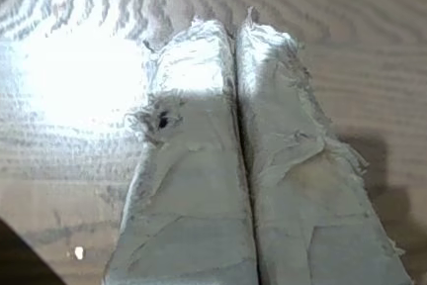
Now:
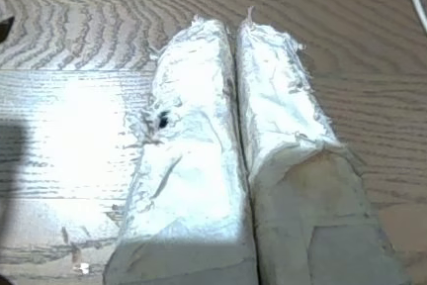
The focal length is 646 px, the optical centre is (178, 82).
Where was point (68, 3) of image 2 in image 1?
out of view
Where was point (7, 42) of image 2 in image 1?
out of view
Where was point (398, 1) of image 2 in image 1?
out of view
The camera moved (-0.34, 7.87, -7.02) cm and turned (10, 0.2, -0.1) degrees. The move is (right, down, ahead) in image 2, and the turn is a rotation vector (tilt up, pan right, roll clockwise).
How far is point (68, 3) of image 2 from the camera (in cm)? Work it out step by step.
Same point in image 1: out of view, so can't triangulate
Depth by eye ≈ 69.4 cm
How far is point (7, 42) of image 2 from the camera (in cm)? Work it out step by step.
Same point in image 1: out of view, so can't triangulate
Depth by eye ≈ 68.7 cm
